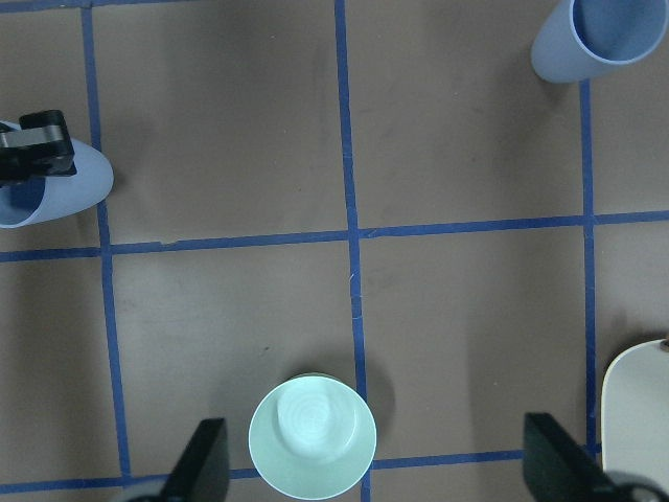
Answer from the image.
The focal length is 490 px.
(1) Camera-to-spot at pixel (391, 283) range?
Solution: 49.0 centimetres
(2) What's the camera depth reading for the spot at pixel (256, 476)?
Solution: 50.0 centimetres
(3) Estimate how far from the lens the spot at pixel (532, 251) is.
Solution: 49.0 centimetres
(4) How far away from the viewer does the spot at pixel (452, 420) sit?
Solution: 50.3 centimetres
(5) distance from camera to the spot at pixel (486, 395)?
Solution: 50.1 centimetres
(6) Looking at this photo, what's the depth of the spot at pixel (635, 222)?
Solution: 49.0 centimetres
